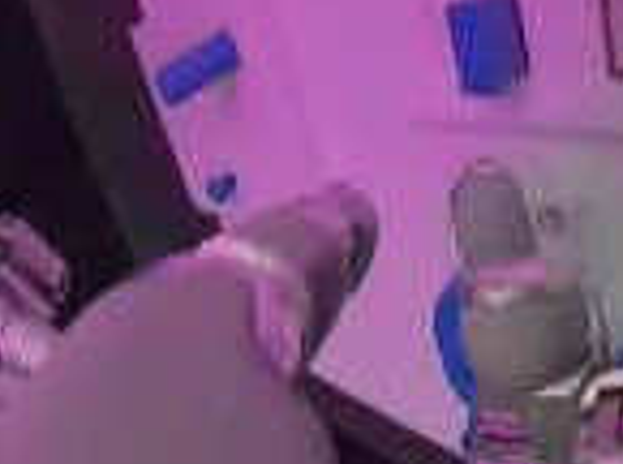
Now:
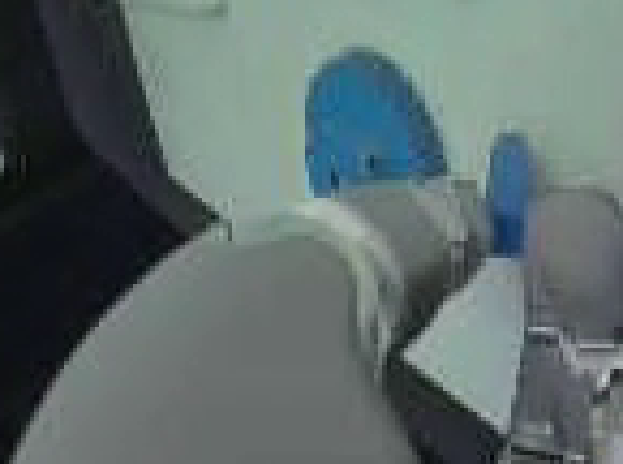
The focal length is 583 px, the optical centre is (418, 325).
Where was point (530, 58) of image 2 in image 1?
out of view
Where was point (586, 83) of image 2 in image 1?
out of view
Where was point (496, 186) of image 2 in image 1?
hidden
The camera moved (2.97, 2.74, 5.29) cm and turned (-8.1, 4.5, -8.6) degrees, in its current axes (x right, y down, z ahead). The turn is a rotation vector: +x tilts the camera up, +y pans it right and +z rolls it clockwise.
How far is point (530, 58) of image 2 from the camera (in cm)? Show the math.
In image 1: out of view, so can't triangulate
Depth: about 13.9 cm
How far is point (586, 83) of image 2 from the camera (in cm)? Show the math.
In image 1: out of view, so can't triangulate
Depth: about 13.1 cm
